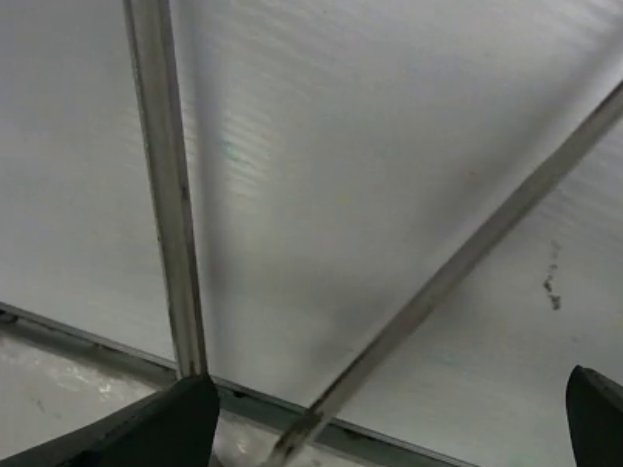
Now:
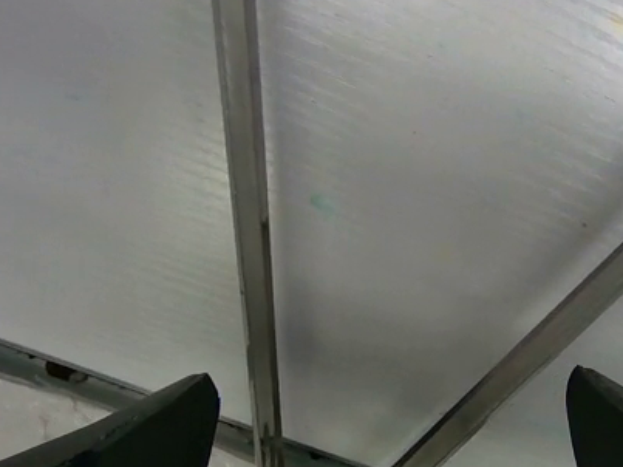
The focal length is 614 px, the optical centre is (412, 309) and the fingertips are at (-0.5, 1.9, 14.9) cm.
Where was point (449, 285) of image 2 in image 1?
[352, 231]
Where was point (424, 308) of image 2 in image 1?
[331, 253]
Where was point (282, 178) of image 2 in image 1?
[199, 129]
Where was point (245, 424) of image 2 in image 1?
[170, 364]
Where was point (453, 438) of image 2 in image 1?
[361, 375]
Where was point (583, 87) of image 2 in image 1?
[469, 45]
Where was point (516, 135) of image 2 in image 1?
[408, 89]
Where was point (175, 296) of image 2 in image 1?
[95, 237]
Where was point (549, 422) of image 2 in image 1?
[448, 358]
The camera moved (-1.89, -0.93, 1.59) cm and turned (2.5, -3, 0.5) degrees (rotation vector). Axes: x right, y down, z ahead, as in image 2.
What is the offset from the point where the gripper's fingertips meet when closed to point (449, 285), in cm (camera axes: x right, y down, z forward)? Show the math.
Match in image 1: (352, 231)
Lens distortion: small
Without the rotation = (352, 231) rotated by (-2.5, 3, -0.5) degrees = (384, 259)
Parallax in x = 384 - 449 = -65 px
Pixels from centre = 384 - 412 = -28 px
Depth = (focal length · move right - pixels from centre · move ahead) / parallax = (614 · (-1.89) - (-28) · 1.59) / (-65) = (-1160.46 - (-44.52)) / (-65) = -1115.94 / (-65) = 17.2 cm
Right of the camera = (x - centre x) · depth / focal length = (449 - 412) · 17.2 / 614 = 1.0 cm
Down from the camera = (y - centre y) · depth / focal length = (285 - 309) · 17.2 / 614 = -0.7 cm
Offset = (right, down, depth) - fingertips = (1.0, -0.7, 17.2) - (-0.5, 1.9, 14.9) = (1.5, -2.6, 2.3) cm
Is that point where the fingertips would close? no
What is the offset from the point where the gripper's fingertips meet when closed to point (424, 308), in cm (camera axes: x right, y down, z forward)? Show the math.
Match in image 1: (331, 253)
Lens distortion: small
Without the rotation = (331, 253) rotated by (-2.5, 3, -0.5) degrees = (363, 281)
Parallax in x = 363 - 424 = -61 px
Pixels from centre = 363 - 412 = -49 px
Depth = (focal length · move right - pixels from centre · move ahead) / parallax = (614 · (-1.89) - (-49) · 1.59) / (-61) = (-1160.46 - (-77.91)) / (-61) = -1082.55 / (-61) = 17.7 cm
Right of the camera = (x - centre x) · depth / focal length = (424 - 412) · 17.7 / 614 = 0.3 cm
Down from the camera = (y - centre y) · depth / focal length = (308 - 309) · 17.7 / 614 = 0.0 cm
Offset = (right, down, depth) - fingertips = (0.3, 0.0, 17.7) - (-0.5, 1.9, 14.9) = (0.8, -1.9, 2.8) cm
Is that point where the fingertips would close? no
